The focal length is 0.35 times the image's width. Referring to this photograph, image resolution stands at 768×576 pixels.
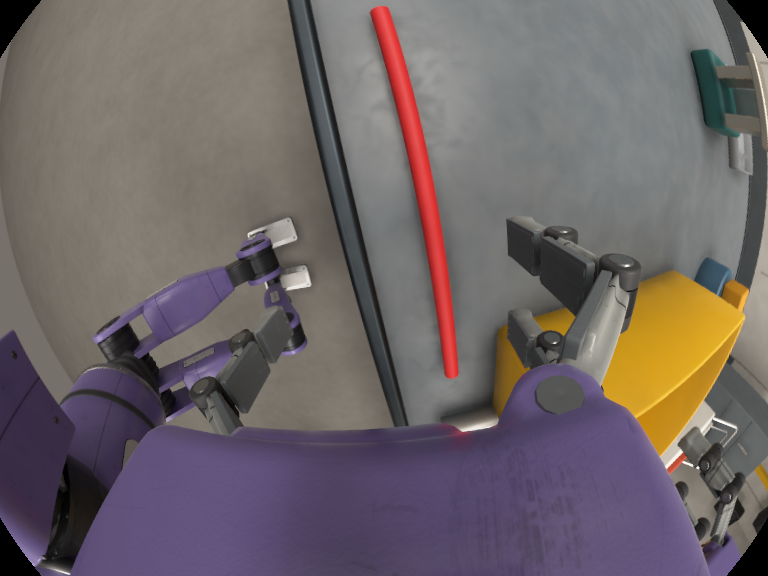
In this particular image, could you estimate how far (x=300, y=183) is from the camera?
95.2 centimetres

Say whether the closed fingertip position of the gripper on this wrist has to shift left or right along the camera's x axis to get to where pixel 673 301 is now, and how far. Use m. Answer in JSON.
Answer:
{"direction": "right", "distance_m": 0.401}

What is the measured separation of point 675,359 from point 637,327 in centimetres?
6.8

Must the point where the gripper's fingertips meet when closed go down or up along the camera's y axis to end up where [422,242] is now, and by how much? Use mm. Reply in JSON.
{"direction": "up", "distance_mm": 52}

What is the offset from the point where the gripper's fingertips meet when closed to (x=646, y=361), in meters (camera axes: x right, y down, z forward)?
(0.258, 0.066, 0.025)

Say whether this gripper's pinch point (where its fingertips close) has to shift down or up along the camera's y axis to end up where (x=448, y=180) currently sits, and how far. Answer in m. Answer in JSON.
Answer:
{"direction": "up", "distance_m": 0.107}

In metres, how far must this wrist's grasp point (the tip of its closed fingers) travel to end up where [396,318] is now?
0.14

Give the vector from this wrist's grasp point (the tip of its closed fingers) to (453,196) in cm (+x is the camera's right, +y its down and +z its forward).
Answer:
(5.9, -9.4, 9.0)

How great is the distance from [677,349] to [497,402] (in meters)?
0.25

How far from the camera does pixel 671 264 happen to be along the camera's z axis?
11.09 inches

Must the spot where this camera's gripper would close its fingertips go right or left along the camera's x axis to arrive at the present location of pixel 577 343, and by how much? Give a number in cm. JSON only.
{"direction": "right", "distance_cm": 3.0}

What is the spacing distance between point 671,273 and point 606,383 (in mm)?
328

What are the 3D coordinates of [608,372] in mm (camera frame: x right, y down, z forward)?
(212, 80, 184)

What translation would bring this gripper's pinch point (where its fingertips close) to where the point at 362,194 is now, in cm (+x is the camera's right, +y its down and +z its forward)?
(-2.5, -9.2, 8.6)

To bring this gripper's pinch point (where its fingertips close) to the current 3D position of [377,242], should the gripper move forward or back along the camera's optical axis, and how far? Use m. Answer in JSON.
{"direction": "forward", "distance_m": 0.106}

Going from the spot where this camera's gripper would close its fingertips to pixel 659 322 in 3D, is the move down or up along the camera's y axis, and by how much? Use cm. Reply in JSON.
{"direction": "down", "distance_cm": 3.4}

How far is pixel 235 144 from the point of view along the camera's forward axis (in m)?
0.86

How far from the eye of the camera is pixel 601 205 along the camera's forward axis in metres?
0.24

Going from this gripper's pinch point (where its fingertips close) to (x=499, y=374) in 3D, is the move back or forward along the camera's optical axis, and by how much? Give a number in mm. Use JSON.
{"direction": "forward", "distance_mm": 162}

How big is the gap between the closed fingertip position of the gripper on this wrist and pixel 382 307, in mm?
135
